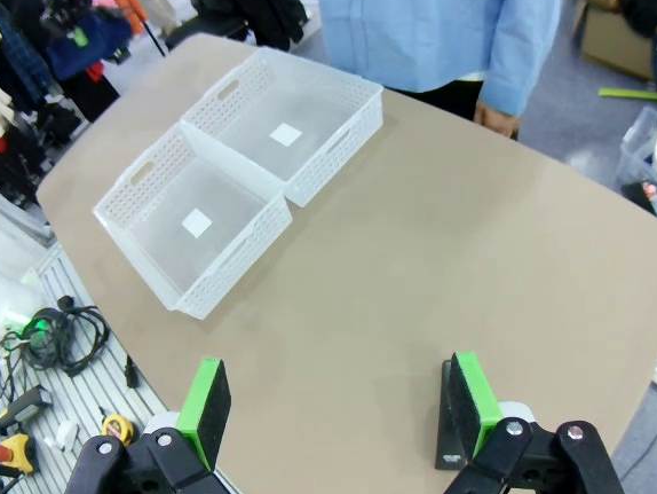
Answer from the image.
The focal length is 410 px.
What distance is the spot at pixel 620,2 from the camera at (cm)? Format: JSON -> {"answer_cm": 137.0}
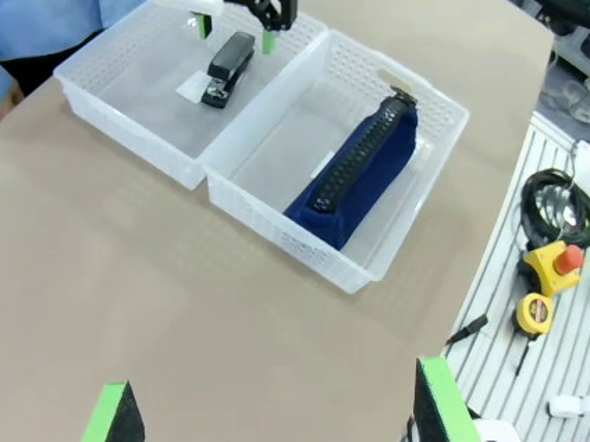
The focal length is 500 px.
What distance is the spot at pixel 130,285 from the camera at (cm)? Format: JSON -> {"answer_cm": 50.1}
